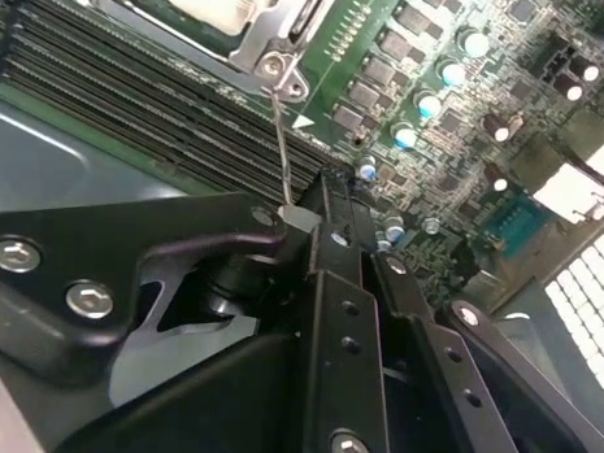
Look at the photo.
The depth of the surface at (16, 392) is 64 millimeters.
Of the surface at (166, 209) and the surface at (599, 339), nearest the camera position is the surface at (166, 209).
From where the picture was taken, the surface at (322, 8) is about 177 millimeters away.
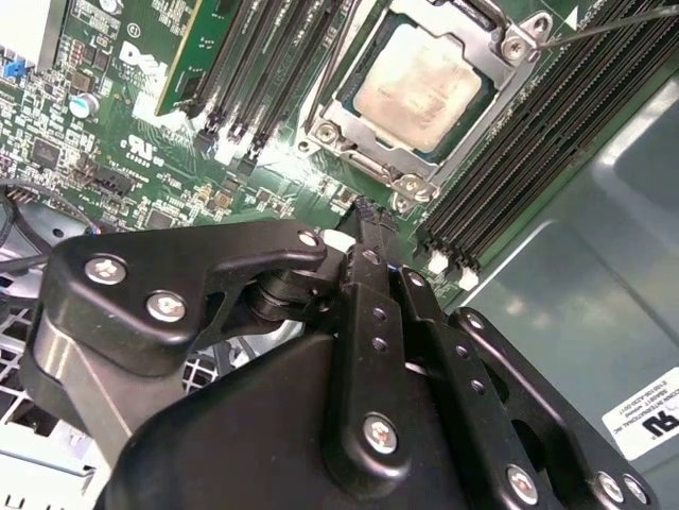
The depth of the thin locking lever at (609, 27) is 161 millimeters.
Of the pale silvery cpu at (422, 86) and the surface at (490, 346), nearest the camera position is the surface at (490, 346).
From where the picture was taken, the grey cpu cover at (346, 112) is about 179 millimeters away.
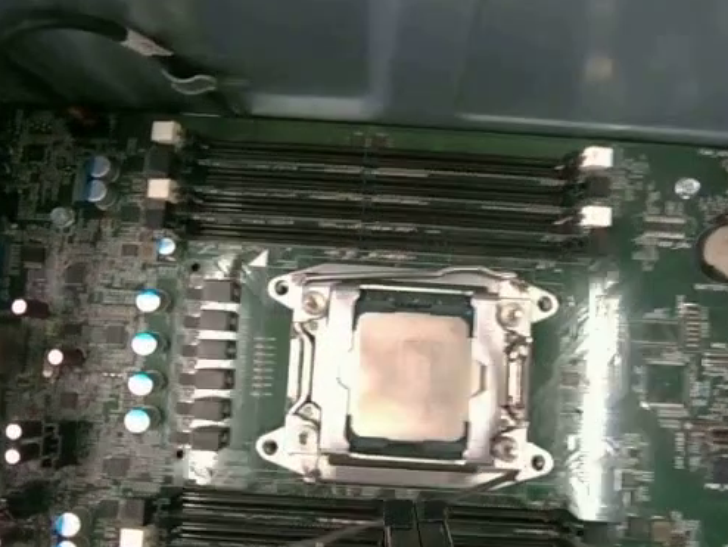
The depth of the surface at (382, 182) is 213 millimeters.
Of the surface at (541, 64) and the surface at (453, 198), nearest the camera position is the surface at (541, 64).
From where the picture was taken, the green motherboard at (665, 367) is about 205 millimeters away.
